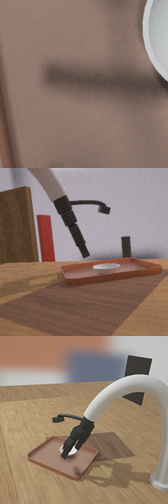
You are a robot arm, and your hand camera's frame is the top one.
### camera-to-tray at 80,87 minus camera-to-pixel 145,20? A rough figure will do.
The gap is 38 mm.

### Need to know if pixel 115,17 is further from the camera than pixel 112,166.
no

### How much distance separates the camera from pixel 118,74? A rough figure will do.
The camera is 189 mm from pixel 118,74.

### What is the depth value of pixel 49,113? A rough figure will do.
203 mm from the camera.

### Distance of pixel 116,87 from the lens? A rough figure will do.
It's roughly 192 mm from the lens.

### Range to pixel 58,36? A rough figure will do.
I'd estimate 186 mm.

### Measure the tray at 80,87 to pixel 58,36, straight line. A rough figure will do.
Close to 37 mm.

